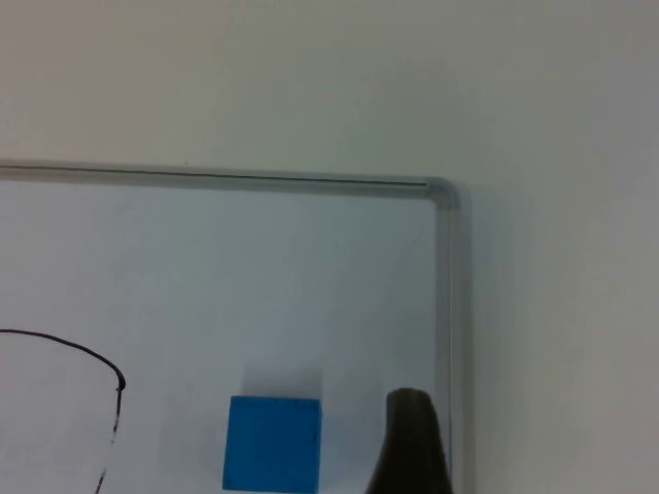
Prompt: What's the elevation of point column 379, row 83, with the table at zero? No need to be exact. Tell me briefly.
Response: It's 0 millimeters up.

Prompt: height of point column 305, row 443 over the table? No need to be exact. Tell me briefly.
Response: It's 53 millimeters up.

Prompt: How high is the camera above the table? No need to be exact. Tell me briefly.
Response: It's 406 millimeters up.

